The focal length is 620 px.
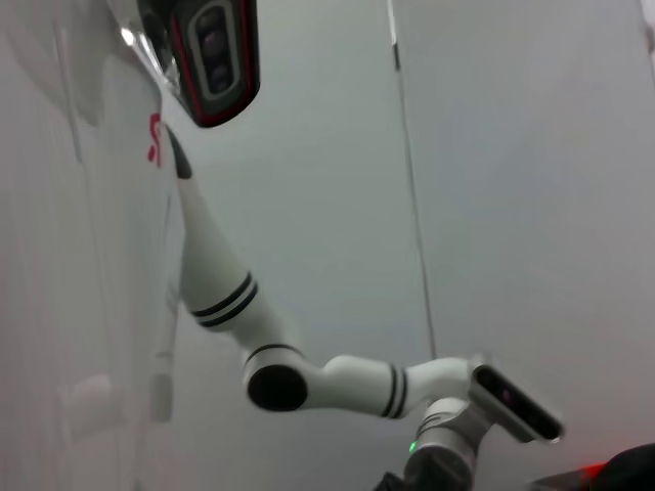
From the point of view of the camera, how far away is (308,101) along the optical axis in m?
0.899

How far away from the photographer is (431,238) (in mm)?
868

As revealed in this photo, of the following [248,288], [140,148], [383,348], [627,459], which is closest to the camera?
[140,148]

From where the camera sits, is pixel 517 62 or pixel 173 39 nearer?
pixel 173 39

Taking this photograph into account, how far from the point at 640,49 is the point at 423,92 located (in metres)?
0.345

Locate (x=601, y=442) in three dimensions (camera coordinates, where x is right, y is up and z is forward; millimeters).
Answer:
(354, -258, 830)

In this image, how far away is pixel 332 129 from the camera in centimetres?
89.4

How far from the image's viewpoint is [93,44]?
253mm

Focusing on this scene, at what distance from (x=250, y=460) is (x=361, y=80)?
1.805 feet

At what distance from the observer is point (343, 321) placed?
83.5 centimetres

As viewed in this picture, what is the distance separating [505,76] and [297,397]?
1.985ft

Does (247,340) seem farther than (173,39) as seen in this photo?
Yes

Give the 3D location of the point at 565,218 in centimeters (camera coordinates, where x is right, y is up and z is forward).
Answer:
(33.0, 4.2, 89.0)

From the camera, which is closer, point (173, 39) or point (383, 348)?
point (173, 39)

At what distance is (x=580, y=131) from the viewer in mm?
919

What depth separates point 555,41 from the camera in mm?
941

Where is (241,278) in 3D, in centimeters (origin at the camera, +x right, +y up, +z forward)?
(-8.2, -2.7, 54.6)

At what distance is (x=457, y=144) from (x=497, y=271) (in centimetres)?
19.3

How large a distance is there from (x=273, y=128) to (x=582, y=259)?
0.475 meters

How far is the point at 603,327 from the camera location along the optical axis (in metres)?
0.863

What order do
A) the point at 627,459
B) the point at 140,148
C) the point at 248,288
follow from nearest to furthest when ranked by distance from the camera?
the point at 140,148, the point at 248,288, the point at 627,459

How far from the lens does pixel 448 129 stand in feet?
2.971

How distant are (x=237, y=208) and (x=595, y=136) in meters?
0.531
